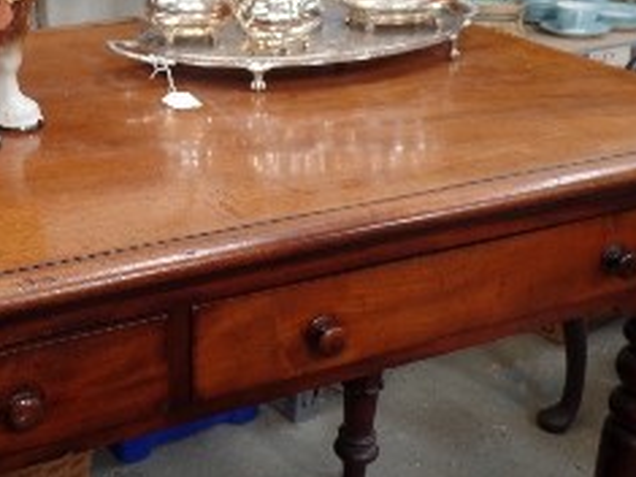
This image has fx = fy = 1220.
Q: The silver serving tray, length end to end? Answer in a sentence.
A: That's around 0.40 meters.
